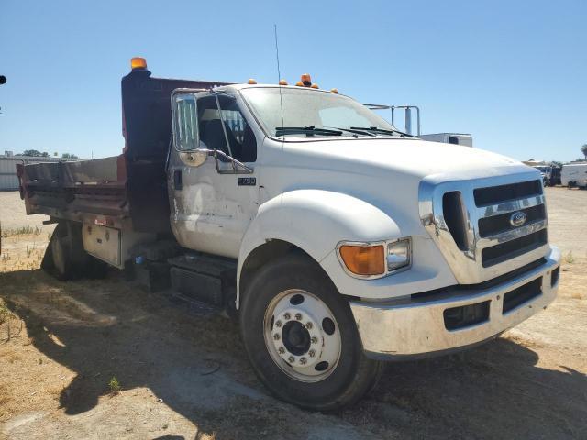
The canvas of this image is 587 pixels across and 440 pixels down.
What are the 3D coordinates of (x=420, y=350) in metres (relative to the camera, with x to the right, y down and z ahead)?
(0.70, 0.72, 2.65)

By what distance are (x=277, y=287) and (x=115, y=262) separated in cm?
295

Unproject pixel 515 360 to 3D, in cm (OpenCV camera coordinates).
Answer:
(181, 115, 390)

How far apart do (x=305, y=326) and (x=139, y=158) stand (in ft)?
8.53

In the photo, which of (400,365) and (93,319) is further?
(93,319)

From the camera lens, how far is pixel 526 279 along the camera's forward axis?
310 cm

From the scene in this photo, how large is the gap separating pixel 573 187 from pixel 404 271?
4070 centimetres

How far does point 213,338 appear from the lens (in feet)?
14.7

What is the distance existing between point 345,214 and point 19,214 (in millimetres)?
20989

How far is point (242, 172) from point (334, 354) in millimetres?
1559

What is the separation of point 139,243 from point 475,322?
3.71m

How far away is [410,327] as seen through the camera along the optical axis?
8.54 feet

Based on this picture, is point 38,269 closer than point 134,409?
No

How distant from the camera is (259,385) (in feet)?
11.6

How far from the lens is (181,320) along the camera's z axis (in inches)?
200

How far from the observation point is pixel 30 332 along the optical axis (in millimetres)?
4793

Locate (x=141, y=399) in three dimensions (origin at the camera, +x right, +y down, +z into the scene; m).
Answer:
(-1.07, 1.27, 3.38)

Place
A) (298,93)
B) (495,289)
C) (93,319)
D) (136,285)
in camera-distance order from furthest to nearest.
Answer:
(136,285)
(93,319)
(298,93)
(495,289)

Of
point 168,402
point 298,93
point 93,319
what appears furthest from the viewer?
point 93,319

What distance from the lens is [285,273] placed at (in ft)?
10.2

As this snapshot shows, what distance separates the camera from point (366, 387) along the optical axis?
9.50 feet

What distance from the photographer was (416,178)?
2783 mm

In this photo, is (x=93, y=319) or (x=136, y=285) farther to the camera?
(x=136, y=285)
